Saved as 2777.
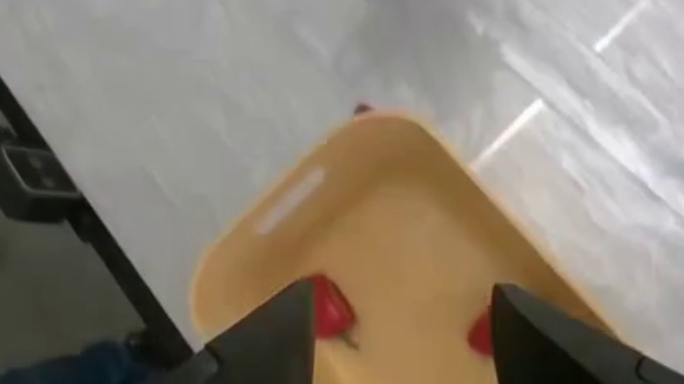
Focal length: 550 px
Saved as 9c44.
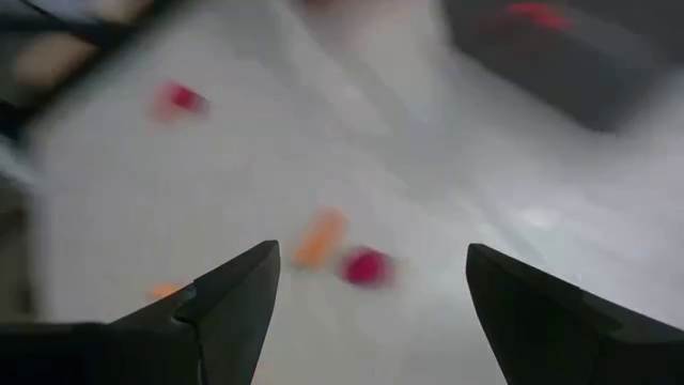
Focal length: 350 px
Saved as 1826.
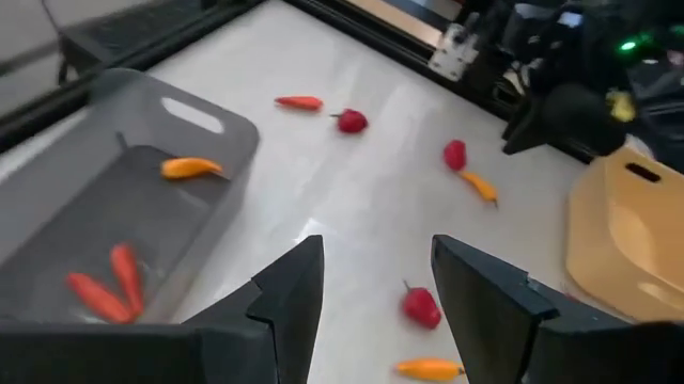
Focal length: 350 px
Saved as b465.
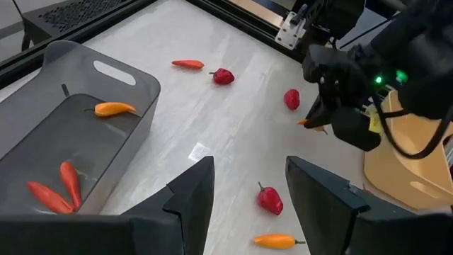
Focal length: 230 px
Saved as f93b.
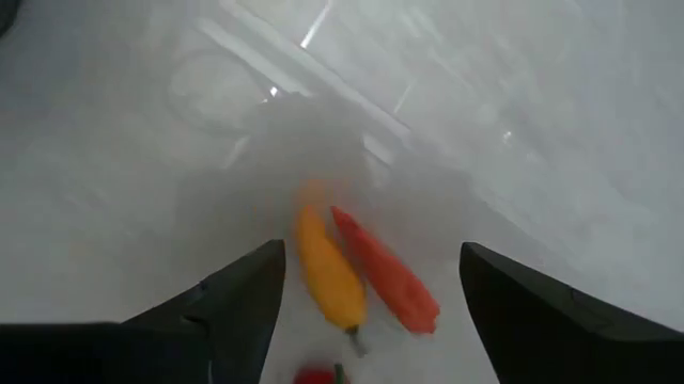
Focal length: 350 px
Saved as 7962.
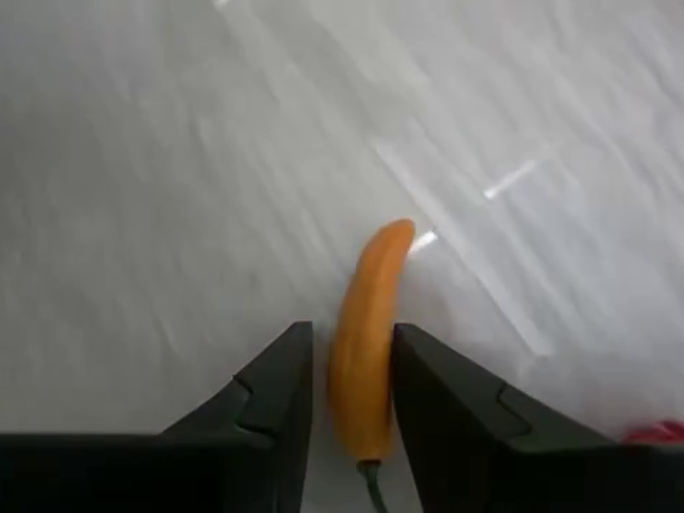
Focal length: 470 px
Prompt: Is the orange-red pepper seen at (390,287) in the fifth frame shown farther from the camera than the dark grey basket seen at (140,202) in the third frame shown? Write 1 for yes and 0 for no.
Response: 0

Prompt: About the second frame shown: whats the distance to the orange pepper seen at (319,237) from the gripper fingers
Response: 196 millimeters

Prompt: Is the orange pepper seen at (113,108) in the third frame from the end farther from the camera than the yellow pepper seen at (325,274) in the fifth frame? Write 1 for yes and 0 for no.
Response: 1

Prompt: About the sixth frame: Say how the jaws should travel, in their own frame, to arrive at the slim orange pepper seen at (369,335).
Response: Right 2 millimeters; up 6 millimeters; back 9 millimeters

